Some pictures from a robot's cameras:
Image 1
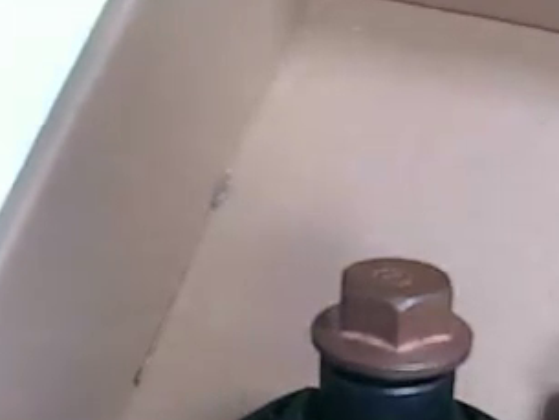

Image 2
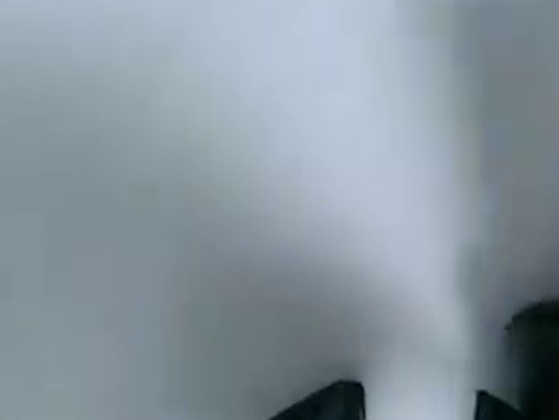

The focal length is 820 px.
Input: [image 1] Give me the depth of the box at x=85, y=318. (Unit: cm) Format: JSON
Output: {"answer_cm": 15}
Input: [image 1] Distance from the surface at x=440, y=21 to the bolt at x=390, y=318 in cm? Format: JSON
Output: {"answer_cm": 10}
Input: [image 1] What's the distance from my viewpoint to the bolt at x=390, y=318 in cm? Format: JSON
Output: {"answer_cm": 11}
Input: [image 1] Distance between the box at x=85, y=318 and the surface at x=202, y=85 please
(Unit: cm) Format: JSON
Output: {"answer_cm": 5}
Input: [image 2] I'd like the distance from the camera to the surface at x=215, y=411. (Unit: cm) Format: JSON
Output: {"answer_cm": 12}
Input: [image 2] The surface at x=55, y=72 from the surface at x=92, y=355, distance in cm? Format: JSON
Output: {"answer_cm": 4}
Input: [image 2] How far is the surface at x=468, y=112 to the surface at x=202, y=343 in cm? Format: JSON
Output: {"answer_cm": 5}
